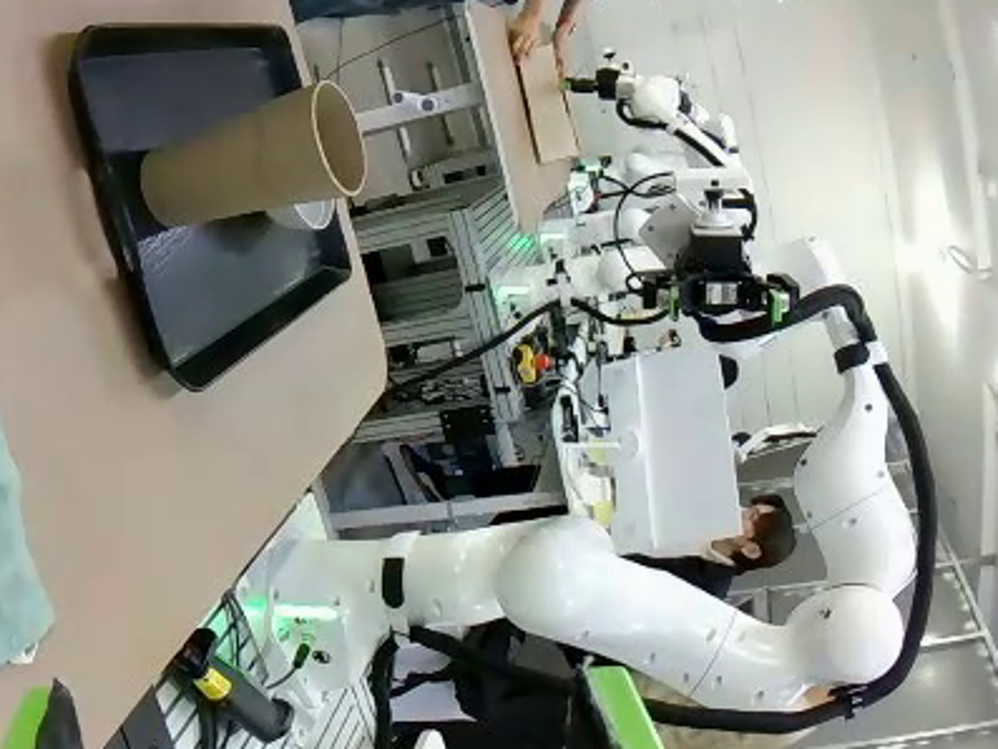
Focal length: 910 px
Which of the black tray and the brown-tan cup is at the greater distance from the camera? The black tray.
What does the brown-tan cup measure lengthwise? About 17.3 centimetres.
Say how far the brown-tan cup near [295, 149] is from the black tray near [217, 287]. About 19.7 centimetres.
